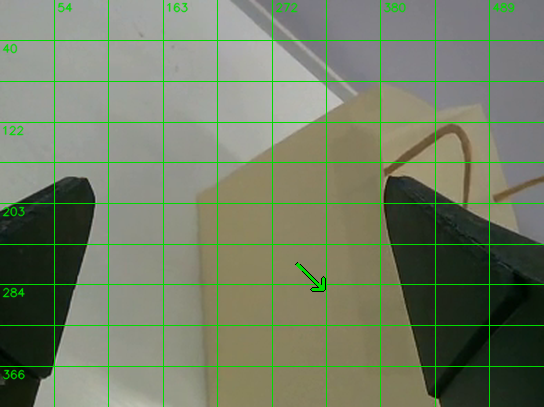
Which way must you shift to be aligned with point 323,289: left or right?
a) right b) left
a) right

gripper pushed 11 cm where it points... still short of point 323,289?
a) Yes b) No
b) No

